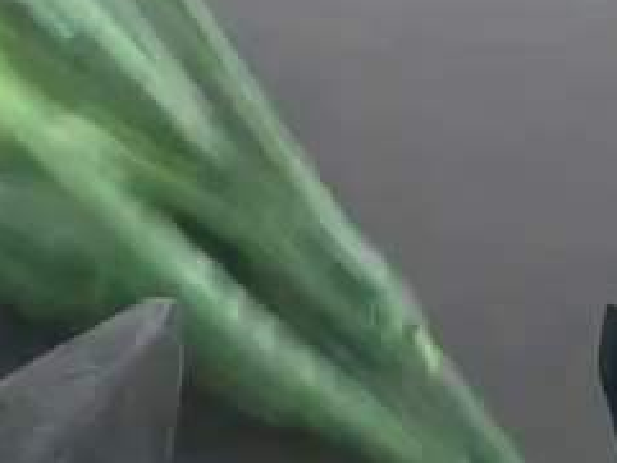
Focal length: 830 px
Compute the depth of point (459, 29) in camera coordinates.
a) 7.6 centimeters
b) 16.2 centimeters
b

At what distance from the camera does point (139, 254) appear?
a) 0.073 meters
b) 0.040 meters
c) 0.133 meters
c

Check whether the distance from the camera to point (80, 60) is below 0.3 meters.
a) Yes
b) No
a

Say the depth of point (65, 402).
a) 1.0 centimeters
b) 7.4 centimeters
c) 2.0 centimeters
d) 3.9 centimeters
b

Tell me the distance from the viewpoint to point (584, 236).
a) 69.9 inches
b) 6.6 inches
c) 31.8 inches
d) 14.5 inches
b

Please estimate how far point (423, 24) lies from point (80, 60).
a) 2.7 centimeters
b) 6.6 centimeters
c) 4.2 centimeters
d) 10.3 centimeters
b

